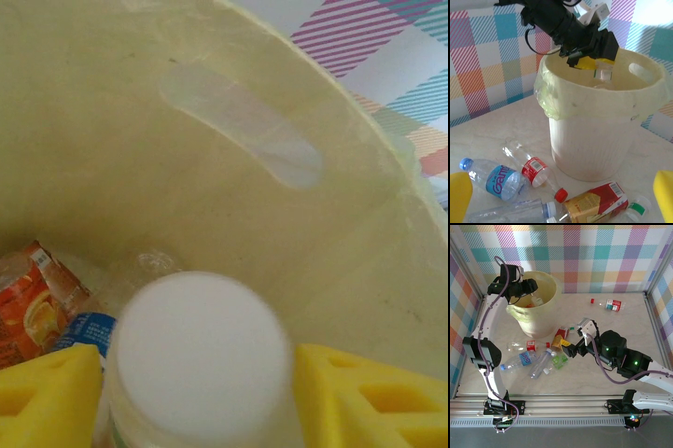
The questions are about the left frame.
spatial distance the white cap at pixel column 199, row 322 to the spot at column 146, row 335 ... 1.2 cm
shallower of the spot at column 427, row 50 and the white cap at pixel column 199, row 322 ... The white cap at pixel column 199, row 322
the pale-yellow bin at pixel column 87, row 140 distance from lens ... 18.1 cm
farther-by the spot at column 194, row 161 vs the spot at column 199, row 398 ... 12.6 cm
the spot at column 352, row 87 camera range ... 41.6 cm
